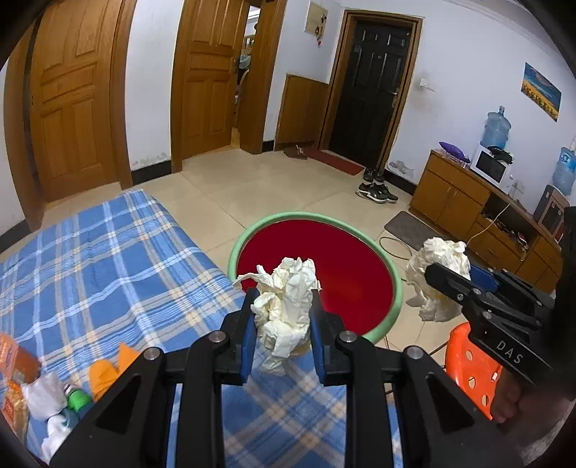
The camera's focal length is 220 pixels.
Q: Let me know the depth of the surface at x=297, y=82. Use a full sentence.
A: Looking through the camera, the surface at x=297, y=82 is about 1.909 m away.
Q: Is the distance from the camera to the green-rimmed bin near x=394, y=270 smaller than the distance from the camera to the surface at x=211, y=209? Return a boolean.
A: True
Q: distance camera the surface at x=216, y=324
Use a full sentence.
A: In this image, the depth of the surface at x=216, y=324 is roughly 0.191 m.
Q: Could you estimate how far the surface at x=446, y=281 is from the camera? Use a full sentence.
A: Relative to the camera, the surface at x=446, y=281 sits at a depth of 0.125 m.
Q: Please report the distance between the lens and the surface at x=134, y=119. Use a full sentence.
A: Seen from the camera, the surface at x=134, y=119 lies at a depth of 1.102 m.
